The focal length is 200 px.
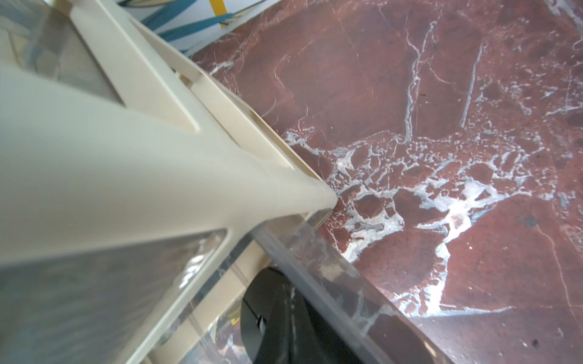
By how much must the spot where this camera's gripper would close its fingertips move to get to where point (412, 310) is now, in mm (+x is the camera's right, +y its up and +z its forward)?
(107, -55, 79)

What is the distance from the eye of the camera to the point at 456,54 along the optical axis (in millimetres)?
178

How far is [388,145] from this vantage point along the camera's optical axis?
19.3 cm

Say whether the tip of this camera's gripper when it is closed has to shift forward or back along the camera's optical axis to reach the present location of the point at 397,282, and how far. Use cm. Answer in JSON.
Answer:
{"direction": "forward", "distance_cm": 8.5}

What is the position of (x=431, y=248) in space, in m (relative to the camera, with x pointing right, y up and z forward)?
(0.123, -0.055, 0.173)

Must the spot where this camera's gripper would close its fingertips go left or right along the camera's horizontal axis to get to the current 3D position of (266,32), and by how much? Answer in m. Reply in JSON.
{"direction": "left", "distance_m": 0.026}

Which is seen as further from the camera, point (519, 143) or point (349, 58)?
point (349, 58)

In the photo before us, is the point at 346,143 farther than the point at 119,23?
Yes

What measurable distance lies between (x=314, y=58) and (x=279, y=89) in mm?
50

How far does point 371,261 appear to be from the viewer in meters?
0.191

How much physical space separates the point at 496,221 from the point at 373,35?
190mm

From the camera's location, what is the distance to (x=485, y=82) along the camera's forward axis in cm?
16.9

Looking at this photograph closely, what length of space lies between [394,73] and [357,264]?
175mm

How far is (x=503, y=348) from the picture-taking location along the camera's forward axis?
151 mm

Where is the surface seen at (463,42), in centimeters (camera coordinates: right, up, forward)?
(15.4, 11.0, 17.7)

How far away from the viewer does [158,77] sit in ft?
0.261

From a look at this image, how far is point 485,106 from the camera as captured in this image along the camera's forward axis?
16.7cm

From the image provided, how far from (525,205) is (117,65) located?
0.878ft

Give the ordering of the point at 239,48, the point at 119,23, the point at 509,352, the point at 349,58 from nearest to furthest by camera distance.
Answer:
the point at 119,23, the point at 509,352, the point at 349,58, the point at 239,48

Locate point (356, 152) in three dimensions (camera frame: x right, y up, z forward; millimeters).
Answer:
(71, 25, 204)

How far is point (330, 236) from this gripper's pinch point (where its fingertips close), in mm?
121

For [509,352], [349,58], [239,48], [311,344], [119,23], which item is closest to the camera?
[311,344]

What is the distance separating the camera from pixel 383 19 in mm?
206

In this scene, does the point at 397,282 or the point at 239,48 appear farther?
the point at 239,48

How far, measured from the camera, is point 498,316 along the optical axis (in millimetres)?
153

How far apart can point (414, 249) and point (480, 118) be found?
115 mm
